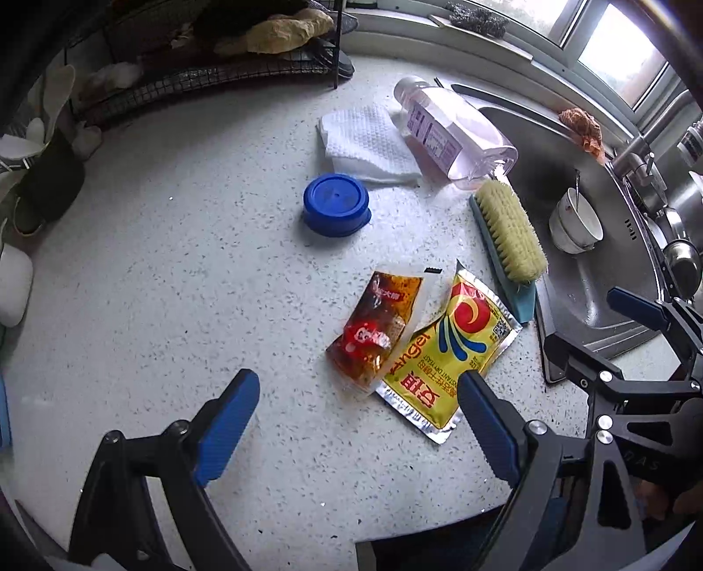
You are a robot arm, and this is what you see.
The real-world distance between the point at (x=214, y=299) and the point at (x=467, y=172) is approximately 0.209 m.
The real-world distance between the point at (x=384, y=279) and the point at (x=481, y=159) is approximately 0.125 m.
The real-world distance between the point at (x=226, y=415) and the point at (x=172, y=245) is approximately 0.143 m.
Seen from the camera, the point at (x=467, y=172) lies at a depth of 0.190 m.
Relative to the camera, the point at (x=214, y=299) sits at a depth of 0.154 m.
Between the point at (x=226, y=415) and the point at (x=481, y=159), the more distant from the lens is the point at (x=481, y=159).
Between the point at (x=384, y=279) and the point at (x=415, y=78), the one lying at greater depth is the point at (x=415, y=78).
